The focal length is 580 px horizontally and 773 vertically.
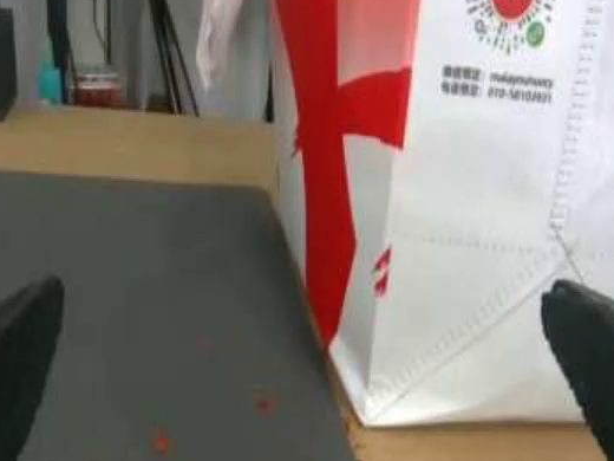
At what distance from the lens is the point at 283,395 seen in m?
0.351

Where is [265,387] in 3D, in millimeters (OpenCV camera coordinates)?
(-27, 74, 354)

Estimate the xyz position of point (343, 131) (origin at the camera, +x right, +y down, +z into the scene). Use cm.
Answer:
(1.9, -4.0, 32.2)

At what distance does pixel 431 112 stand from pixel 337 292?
9.8 centimetres

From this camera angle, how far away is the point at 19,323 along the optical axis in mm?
95

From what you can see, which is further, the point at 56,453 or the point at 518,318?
the point at 518,318

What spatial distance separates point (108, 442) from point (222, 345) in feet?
0.347

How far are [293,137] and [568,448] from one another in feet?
0.717

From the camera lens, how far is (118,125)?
0.771 m

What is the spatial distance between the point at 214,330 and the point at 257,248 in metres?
0.129

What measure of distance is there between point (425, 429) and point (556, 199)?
0.397 ft

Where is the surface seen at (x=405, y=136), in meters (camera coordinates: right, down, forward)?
(0.049, -0.035, 0.299)

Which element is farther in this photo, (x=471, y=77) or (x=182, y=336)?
(x=182, y=336)

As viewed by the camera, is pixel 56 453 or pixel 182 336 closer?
pixel 56 453

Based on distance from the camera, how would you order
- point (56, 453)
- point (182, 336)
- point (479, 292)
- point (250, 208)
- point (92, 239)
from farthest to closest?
point (250, 208)
point (92, 239)
point (182, 336)
point (479, 292)
point (56, 453)

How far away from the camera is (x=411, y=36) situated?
0.290 m

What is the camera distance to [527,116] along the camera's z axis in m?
0.300

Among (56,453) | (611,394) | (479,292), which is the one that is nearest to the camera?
(611,394)

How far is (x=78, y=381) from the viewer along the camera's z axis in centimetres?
32.9

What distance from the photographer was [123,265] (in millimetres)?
456

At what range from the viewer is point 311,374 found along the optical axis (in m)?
0.373

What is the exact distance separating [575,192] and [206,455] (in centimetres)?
22.0

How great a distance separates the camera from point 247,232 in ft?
1.790
